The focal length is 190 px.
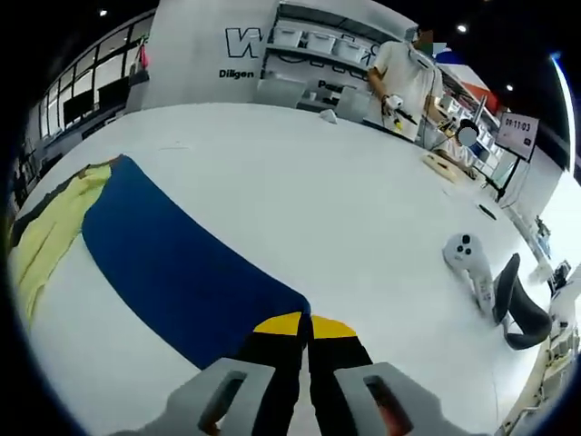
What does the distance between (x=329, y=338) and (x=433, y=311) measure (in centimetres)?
15.7

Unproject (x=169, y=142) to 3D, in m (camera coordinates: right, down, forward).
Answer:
(-0.294, -0.190, 0.320)

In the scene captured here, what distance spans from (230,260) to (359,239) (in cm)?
14.4

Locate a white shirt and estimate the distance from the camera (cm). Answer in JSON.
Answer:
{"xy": [404, 77], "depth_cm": 70.1}

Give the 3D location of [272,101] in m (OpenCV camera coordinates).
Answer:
(-0.264, -1.158, 1.467)

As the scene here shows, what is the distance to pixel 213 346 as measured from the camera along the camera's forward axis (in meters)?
0.101

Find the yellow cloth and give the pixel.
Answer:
[50, 227]

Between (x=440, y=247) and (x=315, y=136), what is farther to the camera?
(x=315, y=136)

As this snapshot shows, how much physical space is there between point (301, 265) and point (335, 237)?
0.187 feet

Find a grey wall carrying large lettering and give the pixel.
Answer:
(241,41)

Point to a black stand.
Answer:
[517, 313]

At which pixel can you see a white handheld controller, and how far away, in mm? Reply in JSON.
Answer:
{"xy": [465, 259], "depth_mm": 193}

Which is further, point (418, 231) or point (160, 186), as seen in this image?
point (418, 231)

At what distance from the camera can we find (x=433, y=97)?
2.577 ft

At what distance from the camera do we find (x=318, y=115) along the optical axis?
2.525 feet

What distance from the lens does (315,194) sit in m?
0.264

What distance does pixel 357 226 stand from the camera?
23.3 centimetres

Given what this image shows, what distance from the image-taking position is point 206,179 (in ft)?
0.792

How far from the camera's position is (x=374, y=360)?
0.386 feet

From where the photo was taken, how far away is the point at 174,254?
0.462 ft

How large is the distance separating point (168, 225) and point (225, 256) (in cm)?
7.6

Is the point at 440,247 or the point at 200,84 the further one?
the point at 200,84
